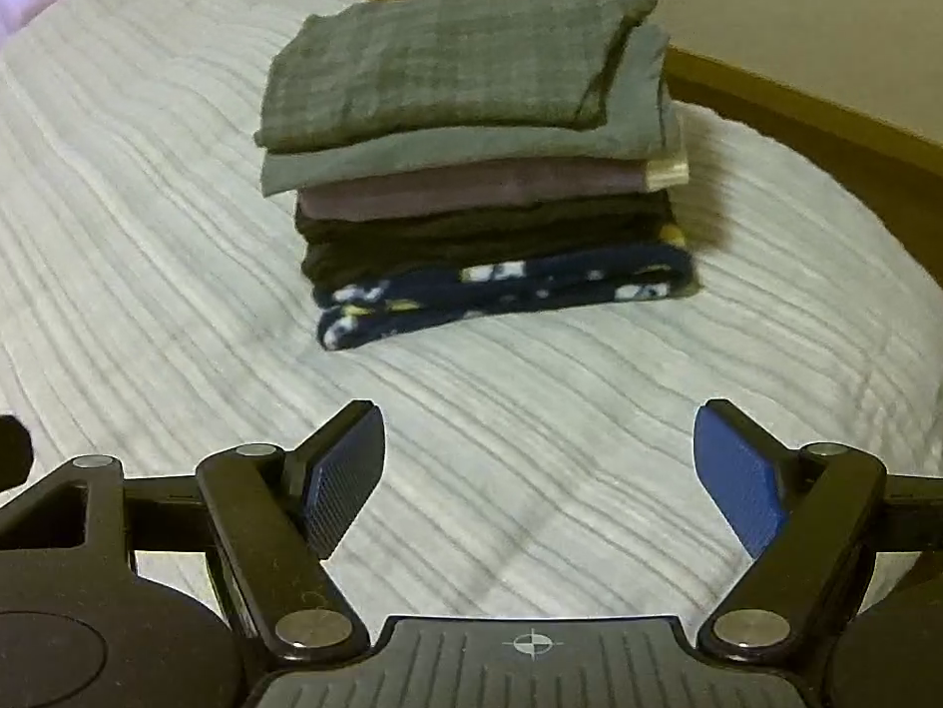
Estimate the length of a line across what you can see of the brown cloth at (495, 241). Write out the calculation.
Physical size ~ 27.7 cm
Opposite edges: (307, 248), (658, 235)
Size in pixels = sqrt((658 - 307)**2 + (248 - 235)**2) = 351 px
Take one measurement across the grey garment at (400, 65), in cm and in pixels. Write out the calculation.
Physical size ~ 25.8 cm
Opposite edges: (268, 76), (621, 47)
Size in pixels = sqrt((621 - 268)**2 + (76 - 47)**2) = 354 px
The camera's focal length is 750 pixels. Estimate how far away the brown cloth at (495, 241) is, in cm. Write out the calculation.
Depth = focal length * physical size / size in pixels = 750 * 27.7 / 351 = 59.2 cm
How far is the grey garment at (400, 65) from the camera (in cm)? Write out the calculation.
Depth = focal length * physical size / size in pixels = 750 * 25.8 / 354 = 54.7 cm
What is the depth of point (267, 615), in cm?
6.0
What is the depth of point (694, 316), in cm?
55.6
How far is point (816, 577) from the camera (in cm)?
6.6
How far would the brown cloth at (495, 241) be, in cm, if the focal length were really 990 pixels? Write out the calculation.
Depth = focal length * physical size / size in pixels = 990 * 27.7 / 351 = 78.1 cm
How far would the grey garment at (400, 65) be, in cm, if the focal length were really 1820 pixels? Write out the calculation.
Depth = focal length * physical size / size in pixels = 1820 * 25.8 / 354 = 132.6 cm
